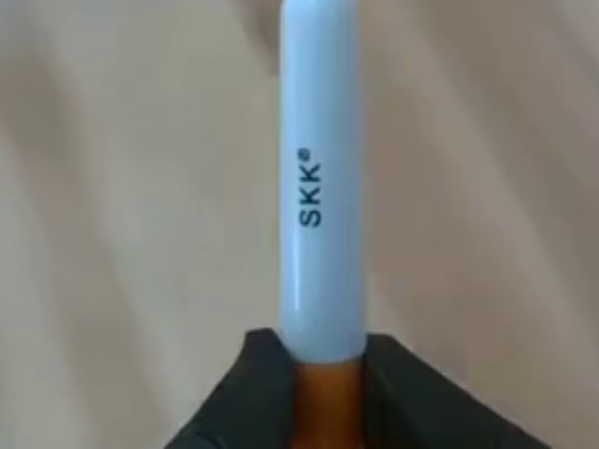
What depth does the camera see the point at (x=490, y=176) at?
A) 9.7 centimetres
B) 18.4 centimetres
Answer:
B
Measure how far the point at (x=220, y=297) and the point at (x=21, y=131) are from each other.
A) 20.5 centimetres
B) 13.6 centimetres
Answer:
B
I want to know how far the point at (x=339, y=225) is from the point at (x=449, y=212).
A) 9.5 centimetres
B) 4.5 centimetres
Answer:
A
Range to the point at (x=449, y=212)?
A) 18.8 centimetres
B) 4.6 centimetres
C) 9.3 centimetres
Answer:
A
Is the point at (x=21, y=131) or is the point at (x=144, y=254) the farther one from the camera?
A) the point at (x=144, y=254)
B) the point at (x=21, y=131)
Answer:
B
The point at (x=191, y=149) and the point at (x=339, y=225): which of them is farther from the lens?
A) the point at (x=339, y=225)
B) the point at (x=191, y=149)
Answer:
B
